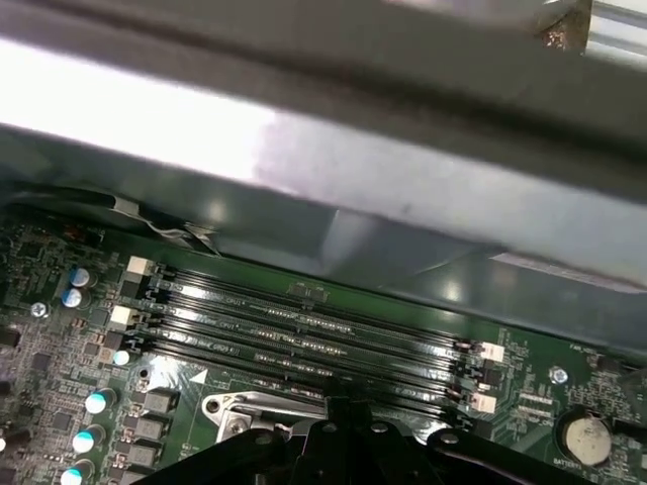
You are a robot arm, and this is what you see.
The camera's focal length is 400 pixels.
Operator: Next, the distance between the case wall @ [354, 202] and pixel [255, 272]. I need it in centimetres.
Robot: That's roughly 15.3 centimetres.
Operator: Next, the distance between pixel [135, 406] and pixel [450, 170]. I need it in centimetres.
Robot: That's roughly 17.9 centimetres.
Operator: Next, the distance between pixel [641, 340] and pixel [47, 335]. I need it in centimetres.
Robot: That's roughly 25.2 centimetres.
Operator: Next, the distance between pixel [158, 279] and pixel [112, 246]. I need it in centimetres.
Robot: That's roughly 3.1 centimetres.
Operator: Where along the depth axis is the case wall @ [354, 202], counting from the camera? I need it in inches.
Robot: 1.3 inches or so.
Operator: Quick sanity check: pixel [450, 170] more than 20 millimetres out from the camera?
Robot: yes
